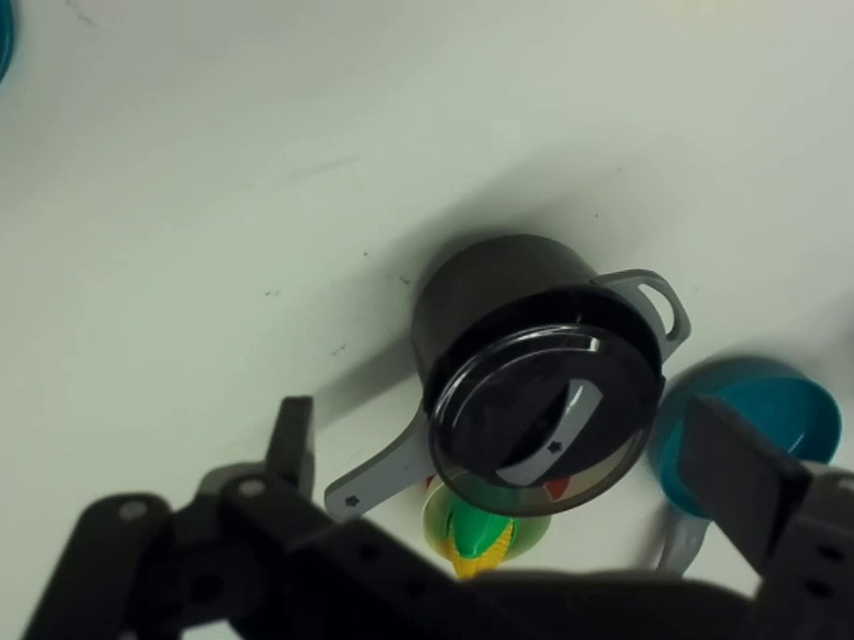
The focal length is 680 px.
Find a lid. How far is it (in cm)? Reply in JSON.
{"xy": [545, 405], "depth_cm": 31.7}
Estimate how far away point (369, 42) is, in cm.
32.8
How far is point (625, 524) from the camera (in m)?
0.49
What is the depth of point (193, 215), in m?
0.36
